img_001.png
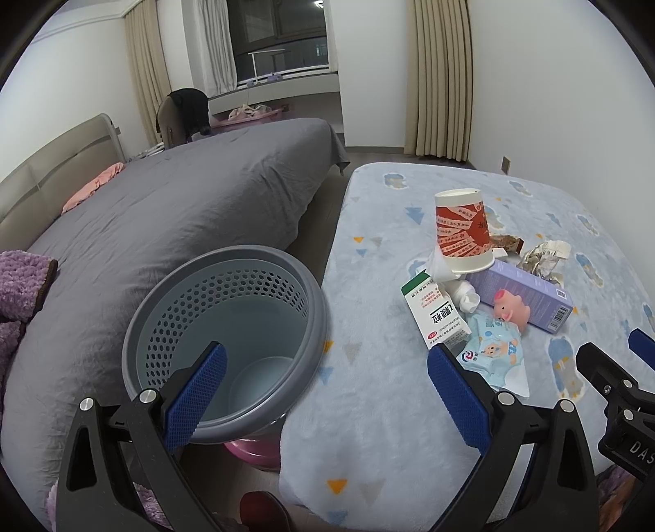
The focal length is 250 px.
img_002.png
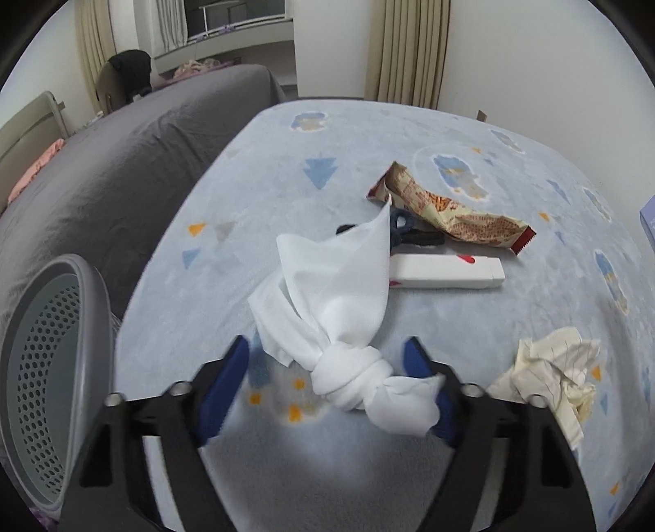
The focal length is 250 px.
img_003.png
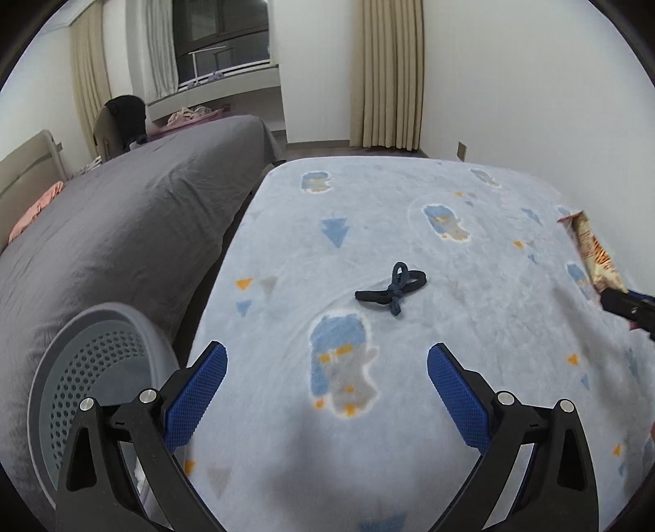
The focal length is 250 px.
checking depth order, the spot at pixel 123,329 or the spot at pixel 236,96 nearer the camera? spot at pixel 123,329
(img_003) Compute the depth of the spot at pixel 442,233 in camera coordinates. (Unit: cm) 28
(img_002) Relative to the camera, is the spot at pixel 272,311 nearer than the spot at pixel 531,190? yes
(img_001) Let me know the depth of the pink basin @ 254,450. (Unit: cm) 36
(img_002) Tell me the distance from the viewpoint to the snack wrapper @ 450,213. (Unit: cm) 15
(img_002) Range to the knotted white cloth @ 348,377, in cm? 9
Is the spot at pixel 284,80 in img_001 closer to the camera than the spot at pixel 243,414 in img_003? no
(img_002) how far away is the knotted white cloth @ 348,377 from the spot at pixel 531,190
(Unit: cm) 31
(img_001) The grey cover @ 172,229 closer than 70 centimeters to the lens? yes
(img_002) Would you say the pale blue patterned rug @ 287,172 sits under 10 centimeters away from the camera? no
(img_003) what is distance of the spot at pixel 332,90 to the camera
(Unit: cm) 152
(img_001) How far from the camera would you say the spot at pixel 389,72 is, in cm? 145
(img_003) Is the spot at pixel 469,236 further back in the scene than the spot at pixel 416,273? yes
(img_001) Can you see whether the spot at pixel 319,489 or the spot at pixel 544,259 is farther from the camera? spot at pixel 544,259
